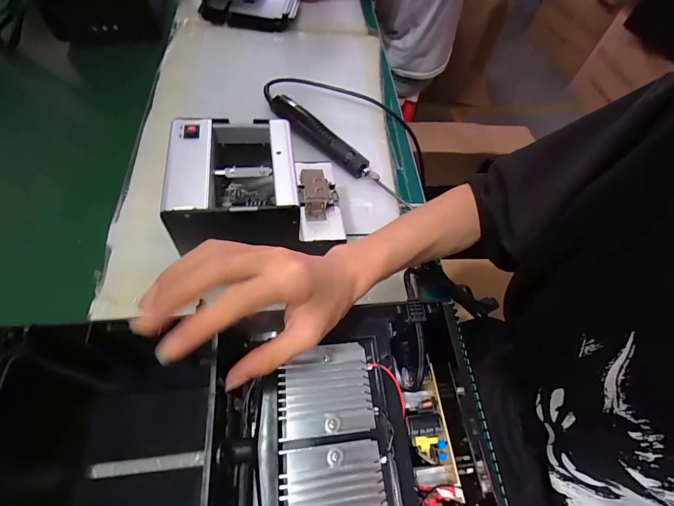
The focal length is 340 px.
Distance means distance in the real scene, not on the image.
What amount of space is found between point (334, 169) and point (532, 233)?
12.22 inches

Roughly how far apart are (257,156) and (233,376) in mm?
272

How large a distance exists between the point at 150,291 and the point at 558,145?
319 mm

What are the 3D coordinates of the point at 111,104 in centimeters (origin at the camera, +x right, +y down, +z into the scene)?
(-52.9, -34.9, 79.7)

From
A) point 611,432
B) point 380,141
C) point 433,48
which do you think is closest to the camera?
point 611,432

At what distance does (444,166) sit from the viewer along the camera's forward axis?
1061 millimetres

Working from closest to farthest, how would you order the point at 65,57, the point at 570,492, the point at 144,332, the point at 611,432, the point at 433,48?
1. the point at 144,332
2. the point at 611,432
3. the point at 570,492
4. the point at 65,57
5. the point at 433,48

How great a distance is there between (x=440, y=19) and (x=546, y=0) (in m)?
1.853

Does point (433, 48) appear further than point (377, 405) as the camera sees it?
Yes

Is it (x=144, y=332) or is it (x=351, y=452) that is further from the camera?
(x=351, y=452)

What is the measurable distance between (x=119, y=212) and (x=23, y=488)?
31.0cm

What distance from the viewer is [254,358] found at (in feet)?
0.720

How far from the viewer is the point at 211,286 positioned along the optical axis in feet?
0.626

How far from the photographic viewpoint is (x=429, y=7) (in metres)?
0.884

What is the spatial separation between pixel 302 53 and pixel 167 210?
20.98 inches

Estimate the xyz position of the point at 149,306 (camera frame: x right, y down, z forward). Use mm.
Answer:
(-101, 29, 182)

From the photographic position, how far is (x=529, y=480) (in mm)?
346

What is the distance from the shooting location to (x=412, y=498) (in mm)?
248

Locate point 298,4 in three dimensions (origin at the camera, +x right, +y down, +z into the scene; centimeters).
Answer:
(-8.5, -54.7, 74.5)

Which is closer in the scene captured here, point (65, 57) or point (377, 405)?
point (377, 405)

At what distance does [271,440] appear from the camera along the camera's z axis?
24.0 centimetres

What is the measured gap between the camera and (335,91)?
606 millimetres

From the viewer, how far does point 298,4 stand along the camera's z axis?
0.744 m
